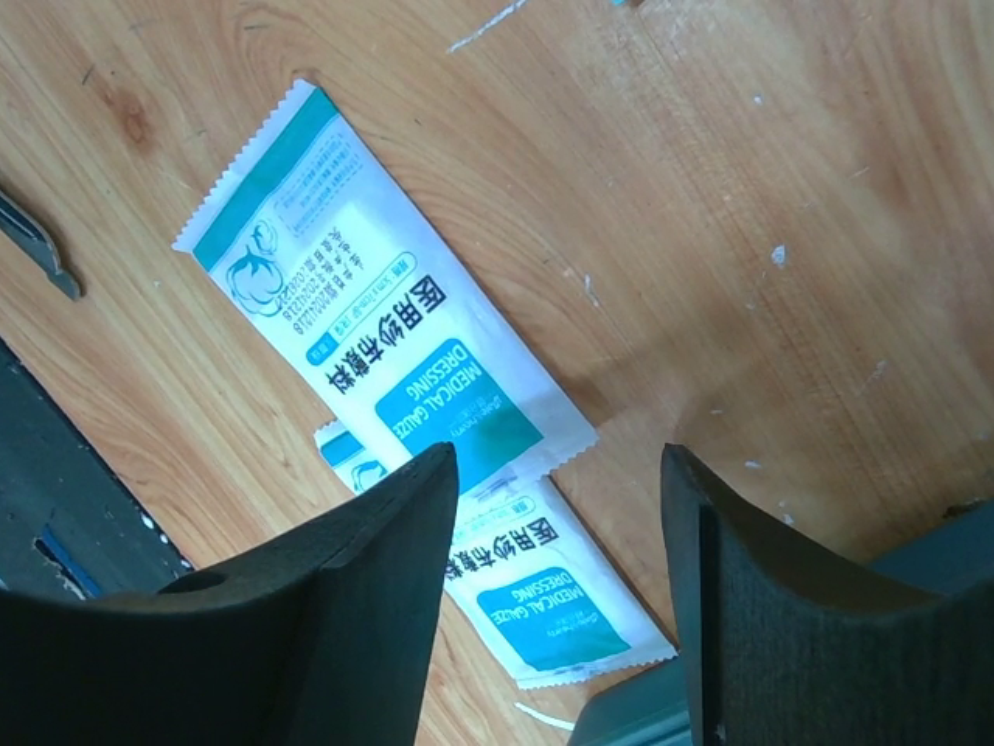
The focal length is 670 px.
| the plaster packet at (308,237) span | 4.0 inches |
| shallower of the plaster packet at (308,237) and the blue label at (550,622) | the plaster packet |
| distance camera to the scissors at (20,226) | 7.5 inches |
